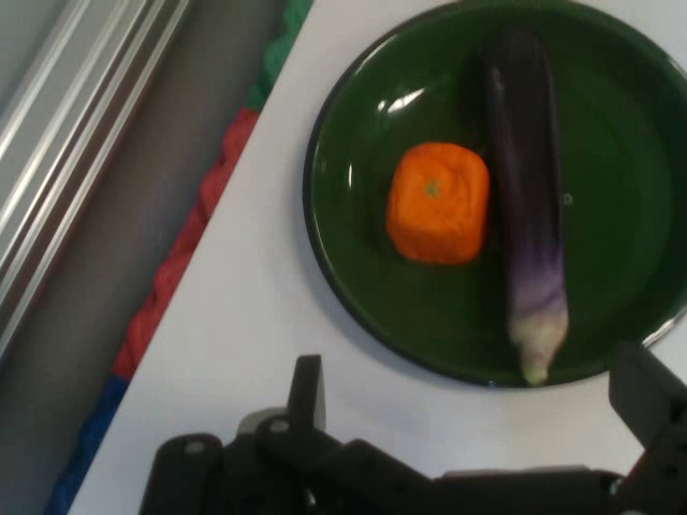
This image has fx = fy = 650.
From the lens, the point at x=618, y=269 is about 0.350 meters away.
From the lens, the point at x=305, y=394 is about 0.143 meters away.
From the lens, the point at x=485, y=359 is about 0.333 meters away.
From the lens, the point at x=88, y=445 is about 0.630 meters away.
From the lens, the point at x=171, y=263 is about 0.627 meters away.
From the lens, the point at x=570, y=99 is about 0.382 meters away.
